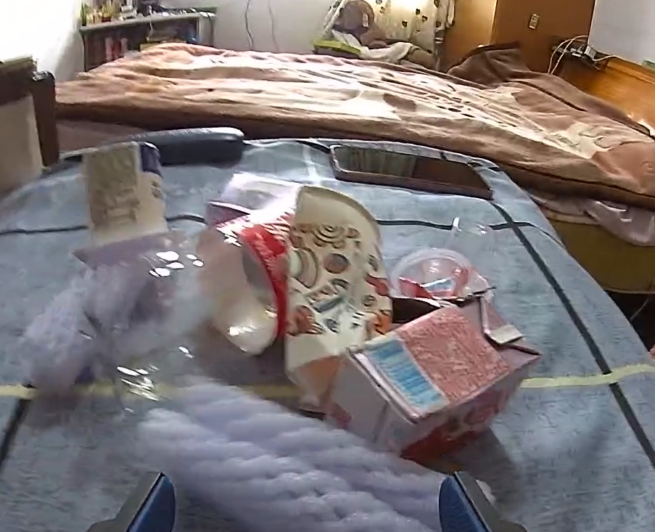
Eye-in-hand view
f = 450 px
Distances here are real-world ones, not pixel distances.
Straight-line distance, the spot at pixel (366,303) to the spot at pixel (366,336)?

0.6 inches.

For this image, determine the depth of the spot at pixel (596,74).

67.3 inches.

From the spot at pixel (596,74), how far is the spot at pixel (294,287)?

87.7 inches.

